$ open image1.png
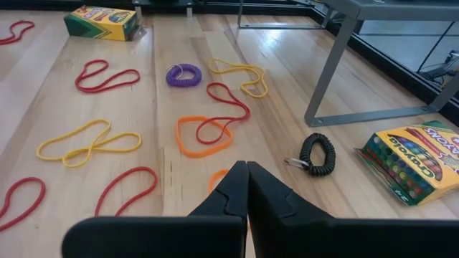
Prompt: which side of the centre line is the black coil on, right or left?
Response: right

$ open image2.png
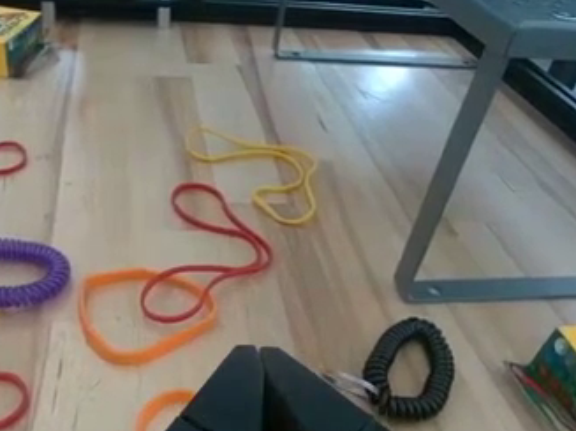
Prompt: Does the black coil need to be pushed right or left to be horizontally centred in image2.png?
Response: left

